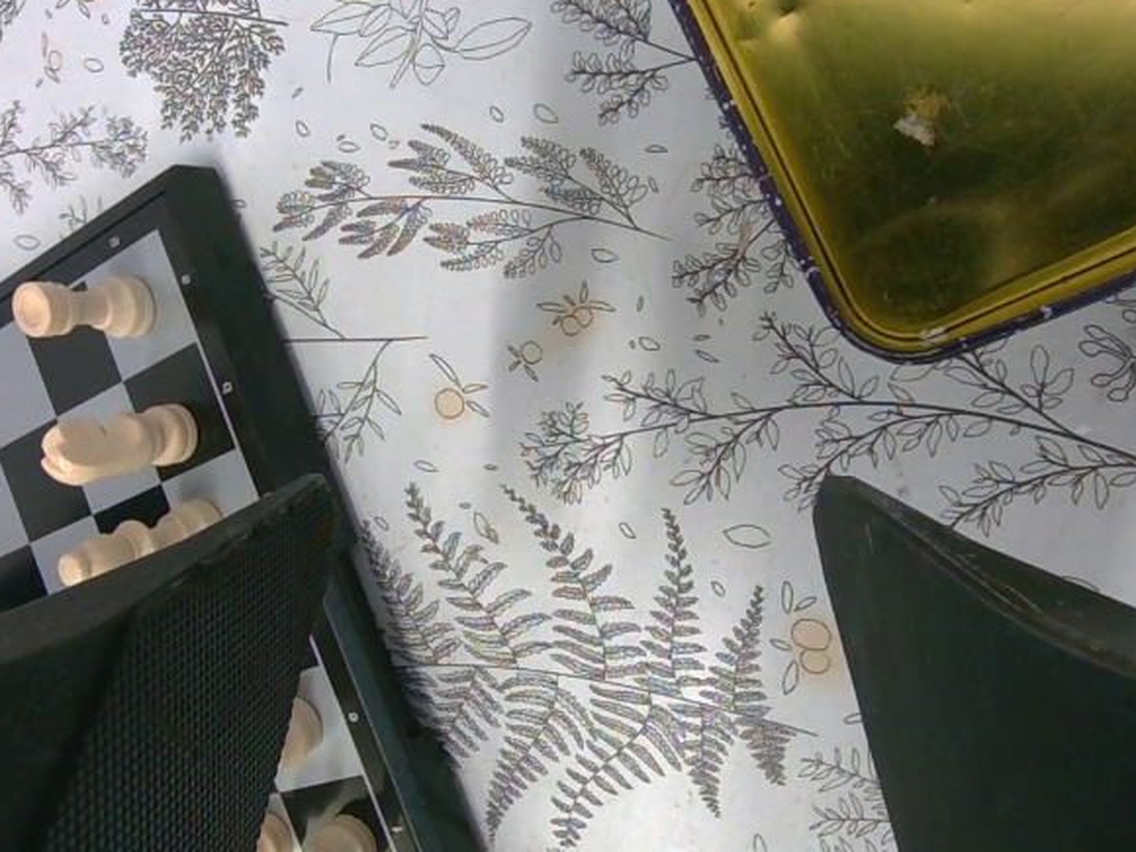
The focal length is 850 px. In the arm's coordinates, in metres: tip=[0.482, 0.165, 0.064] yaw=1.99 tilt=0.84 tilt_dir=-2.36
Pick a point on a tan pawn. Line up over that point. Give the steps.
Tan pawn: pixel (114, 308)
Where the gripper would land: (669, 444)
Offset right in the picture: about -0.146 m
Offset up in the picture: about 0.033 m
Picture right, in the arm's axes = (cos(yaw), sin(yaw)) = (cos(1.99), sin(1.99)) = (-0.407, 0.913)
Picture up, in the arm's axes = (-sin(yaw), cos(yaw)) = (-0.913, -0.407)
Move = offset right * picture right + offset up * picture up = -0.146 * (-0.407, 0.913) + 0.033 * (-0.913, -0.407) = (0.029, -0.147) m
Goal = tip + move = (0.482, 0.165) + (0.029, -0.147) = (0.511, 0.018) m
Distance to move = sqrt(0.029^2 + (-0.147)^2) = 0.150 m
Lined up before the move (within 0.02 m)? 0.150 >= 0.02, so no
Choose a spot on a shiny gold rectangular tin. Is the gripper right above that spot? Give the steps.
Shiny gold rectangular tin: pixel (1042, 89)
Where the gripper would land: (669, 444)
Offset right in the picture: about 0.076 m
Offset up in the picture: about 0.075 m
Picture right, in the arm's axes = (cos(yaw), sin(yaw)) = (cos(1.99), sin(1.99)) = (-0.407, 0.913)
Picture up, in the arm's axes = (-sin(yaw), cos(yaw)) = (-0.913, -0.407)
Move = offset right * picture right + offset up * picture up = 0.076 * (-0.407, 0.913) + 0.075 * (-0.913, -0.407) = (-0.099, 0.039) m
Goal = tip + move = (0.482, 0.165) + (-0.099, 0.039) = (0.383, 0.204) m
Distance to move = sqrt((-0.099)^2 + 0.039^2) = 0.106 m
Lined up (within 0.02 m)? 0.106 >= 0.02, so no
